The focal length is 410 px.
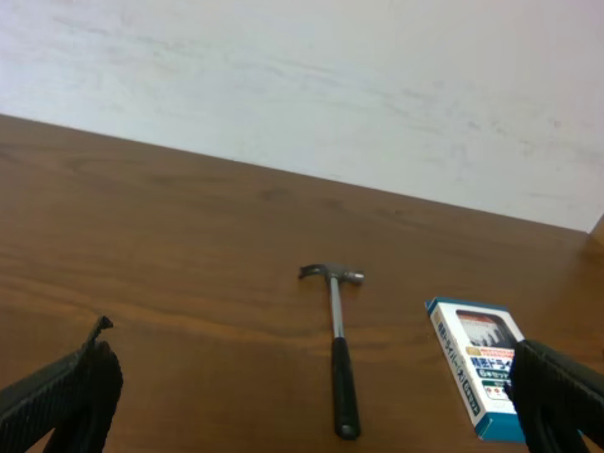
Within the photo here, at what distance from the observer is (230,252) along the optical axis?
1.379 feet

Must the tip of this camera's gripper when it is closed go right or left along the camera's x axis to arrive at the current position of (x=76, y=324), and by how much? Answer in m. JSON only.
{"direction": "left", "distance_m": 0.168}

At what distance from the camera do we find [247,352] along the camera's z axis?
1.035 feet

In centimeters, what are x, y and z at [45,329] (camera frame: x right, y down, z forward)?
(-18.2, 7.3, 29.3)

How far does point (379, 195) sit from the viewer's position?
62.2 centimetres

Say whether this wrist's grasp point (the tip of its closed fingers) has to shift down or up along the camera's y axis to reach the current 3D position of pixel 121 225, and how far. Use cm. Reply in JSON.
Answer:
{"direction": "up", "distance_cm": 3.5}

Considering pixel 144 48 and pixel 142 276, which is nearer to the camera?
pixel 142 276

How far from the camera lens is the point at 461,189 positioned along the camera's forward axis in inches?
25.21

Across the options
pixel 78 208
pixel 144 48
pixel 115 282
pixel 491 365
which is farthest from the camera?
pixel 144 48

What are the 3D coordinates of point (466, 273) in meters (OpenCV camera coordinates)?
(0.197, 0.056, 0.485)

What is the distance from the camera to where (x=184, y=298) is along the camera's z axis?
350 millimetres

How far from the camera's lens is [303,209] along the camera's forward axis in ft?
1.750

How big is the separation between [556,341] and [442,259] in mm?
147

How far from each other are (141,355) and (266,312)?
10.6cm

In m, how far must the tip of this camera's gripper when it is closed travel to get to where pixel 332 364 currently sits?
0.235

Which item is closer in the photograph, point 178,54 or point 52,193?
point 52,193

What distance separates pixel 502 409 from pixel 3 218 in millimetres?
458

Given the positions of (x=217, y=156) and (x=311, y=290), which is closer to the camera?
(x=311, y=290)

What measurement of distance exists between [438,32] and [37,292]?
53.2cm

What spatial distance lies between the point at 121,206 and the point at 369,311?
0.285 m

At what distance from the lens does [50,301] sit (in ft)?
1.033

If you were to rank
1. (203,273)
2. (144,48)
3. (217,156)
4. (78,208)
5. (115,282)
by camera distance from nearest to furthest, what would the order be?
(115,282), (203,273), (78,208), (144,48), (217,156)

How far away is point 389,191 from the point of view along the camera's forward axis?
25.31 inches

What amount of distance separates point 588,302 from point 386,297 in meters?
0.278

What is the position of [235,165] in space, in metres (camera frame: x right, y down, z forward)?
(-0.096, -0.090, 0.602)

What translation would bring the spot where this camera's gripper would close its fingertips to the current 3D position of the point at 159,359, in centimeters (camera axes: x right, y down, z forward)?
(-10.4, 6.0, 19.8)

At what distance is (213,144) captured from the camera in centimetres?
59.9
